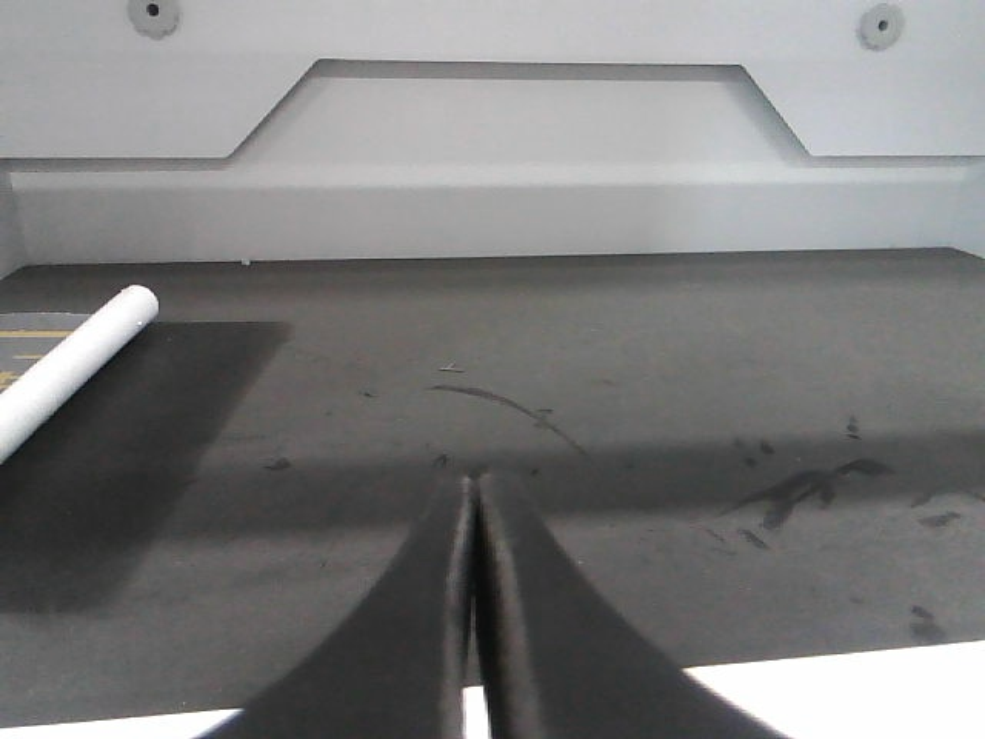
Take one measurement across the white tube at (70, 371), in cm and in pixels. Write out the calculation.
Physical size: about 3.3 cm
Endpoints: (51, 351), (83, 384)
Size in the image = sqrt((83 - 51)^2 + (384 - 351)^2) = 46 px
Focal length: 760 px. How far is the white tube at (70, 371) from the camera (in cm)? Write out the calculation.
Distance from the camera = focal length * physical size / size in the image = 760 * 3.3 / 46 = 54.5 cm
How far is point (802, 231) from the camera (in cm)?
105.5
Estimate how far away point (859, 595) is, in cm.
37.8
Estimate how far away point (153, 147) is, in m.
0.894
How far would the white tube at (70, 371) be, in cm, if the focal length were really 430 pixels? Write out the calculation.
Distance from the camera = focal length * physical size / size in the image = 430 * 3.3 / 46 = 30.8 cm
